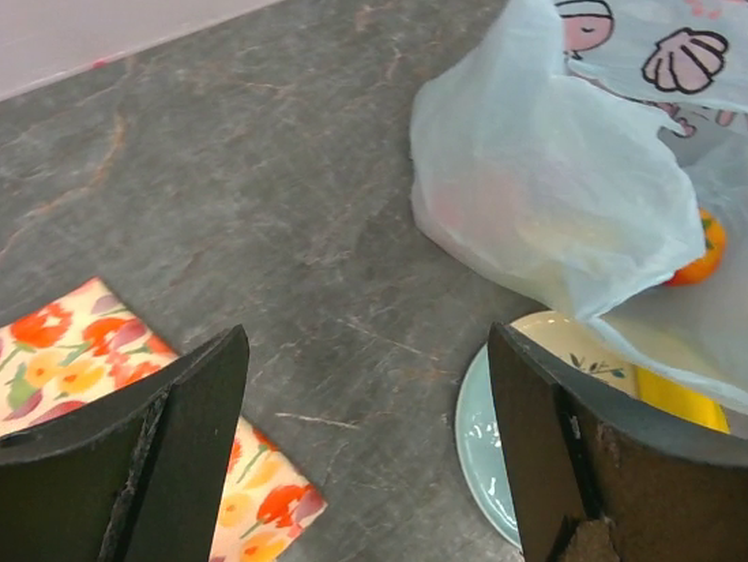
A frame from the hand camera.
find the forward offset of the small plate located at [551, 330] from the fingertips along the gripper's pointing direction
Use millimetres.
About 180 millimetres.
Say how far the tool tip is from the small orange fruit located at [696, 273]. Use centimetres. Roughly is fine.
The fingertips are 42 centimetres from the small orange fruit located at [696, 273].
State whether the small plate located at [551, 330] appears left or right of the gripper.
Easy: right.
